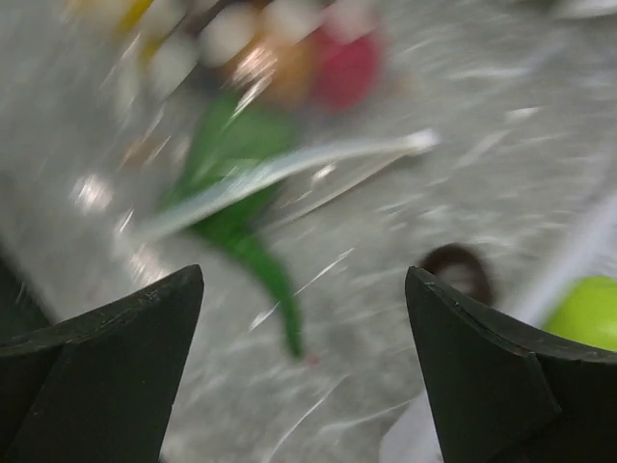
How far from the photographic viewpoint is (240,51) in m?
0.232

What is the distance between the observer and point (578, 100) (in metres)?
0.355

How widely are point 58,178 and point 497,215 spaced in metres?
0.362

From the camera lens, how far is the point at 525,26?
1.167ft

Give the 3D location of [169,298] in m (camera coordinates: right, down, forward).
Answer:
(-0.046, 0.021, 0.117)

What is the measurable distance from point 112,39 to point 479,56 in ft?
1.046

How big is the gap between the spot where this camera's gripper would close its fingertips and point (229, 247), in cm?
16.0

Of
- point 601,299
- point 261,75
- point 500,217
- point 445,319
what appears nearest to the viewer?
point 445,319

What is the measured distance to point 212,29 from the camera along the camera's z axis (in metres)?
0.238

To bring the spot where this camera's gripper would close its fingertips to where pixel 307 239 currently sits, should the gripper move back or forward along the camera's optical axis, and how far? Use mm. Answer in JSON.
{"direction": "forward", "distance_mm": 159}

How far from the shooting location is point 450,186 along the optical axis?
1.078 ft

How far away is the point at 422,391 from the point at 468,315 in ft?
0.800

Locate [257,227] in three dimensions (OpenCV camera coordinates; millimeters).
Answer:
(-46, -2, 304)

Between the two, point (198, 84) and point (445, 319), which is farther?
point (198, 84)

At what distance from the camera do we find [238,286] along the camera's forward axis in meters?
0.297

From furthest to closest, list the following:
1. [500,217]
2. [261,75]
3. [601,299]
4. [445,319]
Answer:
[500,217]
[601,299]
[261,75]
[445,319]

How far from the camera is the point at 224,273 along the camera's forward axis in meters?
0.297

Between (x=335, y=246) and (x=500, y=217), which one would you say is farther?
(x=500, y=217)

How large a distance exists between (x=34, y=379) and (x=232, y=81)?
20.7cm

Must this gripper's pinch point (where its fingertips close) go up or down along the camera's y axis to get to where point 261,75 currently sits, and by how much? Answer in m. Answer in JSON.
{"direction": "up", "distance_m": 0.114}

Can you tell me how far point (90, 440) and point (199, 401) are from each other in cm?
22.6

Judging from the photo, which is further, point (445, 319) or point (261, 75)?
point (261, 75)

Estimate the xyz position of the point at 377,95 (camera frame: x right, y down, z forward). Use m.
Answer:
(0.053, -0.116, 0.329)

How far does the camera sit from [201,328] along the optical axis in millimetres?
290

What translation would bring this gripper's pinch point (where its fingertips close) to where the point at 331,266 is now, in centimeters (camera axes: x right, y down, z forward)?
(1.8, 1.1, 15.9)

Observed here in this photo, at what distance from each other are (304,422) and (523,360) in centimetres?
26.4

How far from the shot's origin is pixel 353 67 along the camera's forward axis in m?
0.258
